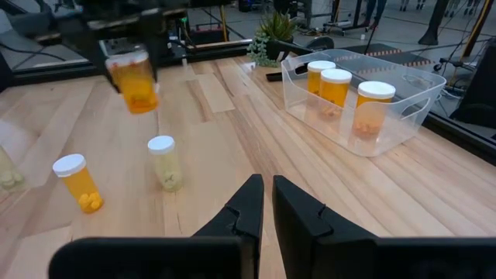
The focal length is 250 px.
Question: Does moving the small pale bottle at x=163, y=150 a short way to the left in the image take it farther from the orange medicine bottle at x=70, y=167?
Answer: no

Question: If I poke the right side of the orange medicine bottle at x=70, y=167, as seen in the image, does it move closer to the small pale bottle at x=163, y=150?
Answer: no

